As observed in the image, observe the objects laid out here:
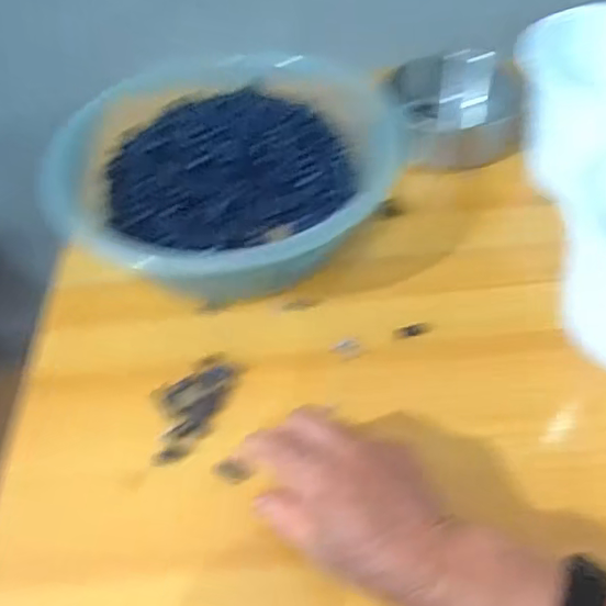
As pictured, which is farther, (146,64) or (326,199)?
(146,64)

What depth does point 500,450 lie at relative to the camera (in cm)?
40.8

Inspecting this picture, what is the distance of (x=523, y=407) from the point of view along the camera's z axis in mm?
430

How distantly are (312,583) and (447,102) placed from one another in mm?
466

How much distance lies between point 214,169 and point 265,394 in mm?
215

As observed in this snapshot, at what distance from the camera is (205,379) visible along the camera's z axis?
0.45 metres

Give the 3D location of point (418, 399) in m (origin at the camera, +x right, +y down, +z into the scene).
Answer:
(0.081, 0.067, 0.438)

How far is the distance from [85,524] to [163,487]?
5.0 centimetres

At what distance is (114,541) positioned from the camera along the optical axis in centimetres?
37.8

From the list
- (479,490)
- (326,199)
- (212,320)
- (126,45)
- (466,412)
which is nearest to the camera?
(479,490)

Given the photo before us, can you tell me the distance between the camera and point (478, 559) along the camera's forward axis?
29.3 centimetres

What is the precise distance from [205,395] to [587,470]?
0.847ft

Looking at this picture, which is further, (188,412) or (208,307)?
(208,307)

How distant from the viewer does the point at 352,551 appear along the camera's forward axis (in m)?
0.31

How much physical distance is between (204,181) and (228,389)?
19.2 cm

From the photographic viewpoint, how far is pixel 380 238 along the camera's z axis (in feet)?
1.77

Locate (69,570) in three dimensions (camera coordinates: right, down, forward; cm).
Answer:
(-13.7, 15.7, 36.6)

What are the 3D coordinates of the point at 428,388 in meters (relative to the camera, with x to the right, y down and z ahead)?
(0.089, 0.060, 0.444)

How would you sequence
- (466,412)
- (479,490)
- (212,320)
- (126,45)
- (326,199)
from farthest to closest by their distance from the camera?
1. (126,45)
2. (326,199)
3. (212,320)
4. (466,412)
5. (479,490)

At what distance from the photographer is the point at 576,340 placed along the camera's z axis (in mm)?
446

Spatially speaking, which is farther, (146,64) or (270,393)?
(146,64)

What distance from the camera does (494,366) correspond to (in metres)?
0.45
